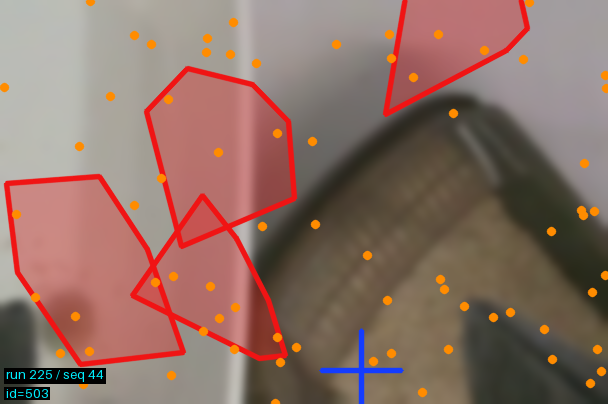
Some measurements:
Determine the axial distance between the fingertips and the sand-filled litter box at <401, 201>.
Roughly 20.0 cm
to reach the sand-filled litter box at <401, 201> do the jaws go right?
Yes
